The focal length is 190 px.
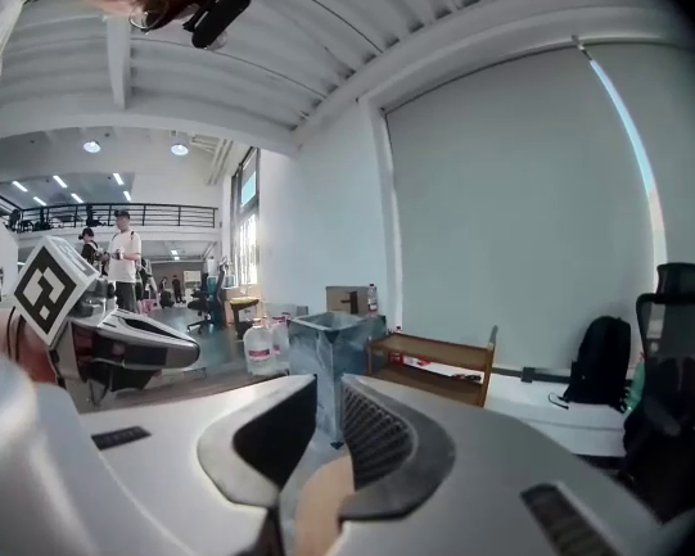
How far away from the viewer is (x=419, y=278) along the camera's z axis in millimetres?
1455

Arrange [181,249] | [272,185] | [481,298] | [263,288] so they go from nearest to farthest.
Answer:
[481,298] → [272,185] → [263,288] → [181,249]

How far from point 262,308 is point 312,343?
6.345 feet

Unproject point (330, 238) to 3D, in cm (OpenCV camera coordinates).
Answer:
(-16.1, -39.3, 188.5)

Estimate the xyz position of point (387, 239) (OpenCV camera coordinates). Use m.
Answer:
(0.304, -0.291, 1.458)

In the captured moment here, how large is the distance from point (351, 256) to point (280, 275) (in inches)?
58.13

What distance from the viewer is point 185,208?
226.13 inches

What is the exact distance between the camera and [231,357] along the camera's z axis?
1854 mm

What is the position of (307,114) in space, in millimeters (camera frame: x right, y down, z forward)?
(-433, -1966, 1906)

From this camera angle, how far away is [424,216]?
55.10 inches

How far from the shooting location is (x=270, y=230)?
9.723 feet

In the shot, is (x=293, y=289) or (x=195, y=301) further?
(x=195, y=301)

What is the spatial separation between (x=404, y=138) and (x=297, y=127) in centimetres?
147.0

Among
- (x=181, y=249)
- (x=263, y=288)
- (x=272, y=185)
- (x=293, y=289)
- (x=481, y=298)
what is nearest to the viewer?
(x=481, y=298)

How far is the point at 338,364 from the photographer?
3.516 feet

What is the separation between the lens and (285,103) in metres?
1.677

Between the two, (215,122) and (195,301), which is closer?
(215,122)

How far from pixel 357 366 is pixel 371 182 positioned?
137.5cm

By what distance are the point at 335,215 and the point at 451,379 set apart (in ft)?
5.376

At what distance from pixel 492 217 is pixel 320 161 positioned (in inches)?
68.82

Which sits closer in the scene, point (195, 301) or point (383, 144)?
point (383, 144)

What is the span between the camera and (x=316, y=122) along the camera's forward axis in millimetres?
1871

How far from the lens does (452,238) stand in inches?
49.82
